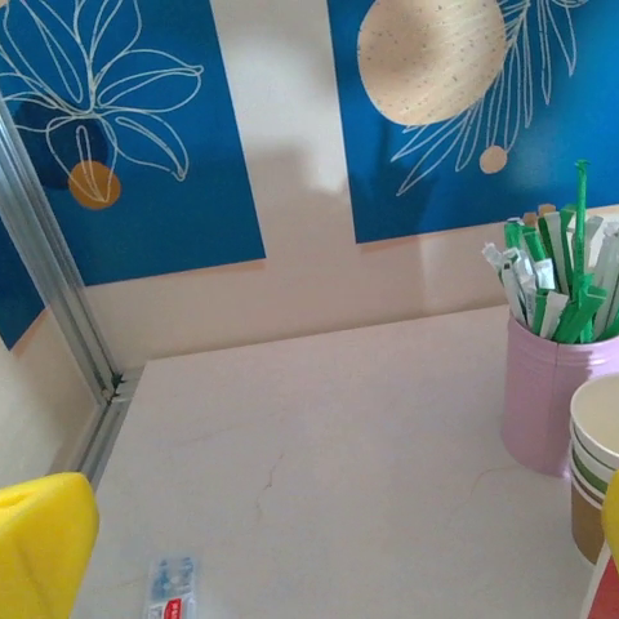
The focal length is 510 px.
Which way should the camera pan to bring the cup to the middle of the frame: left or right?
right
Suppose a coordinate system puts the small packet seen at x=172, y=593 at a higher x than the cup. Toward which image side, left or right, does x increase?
left
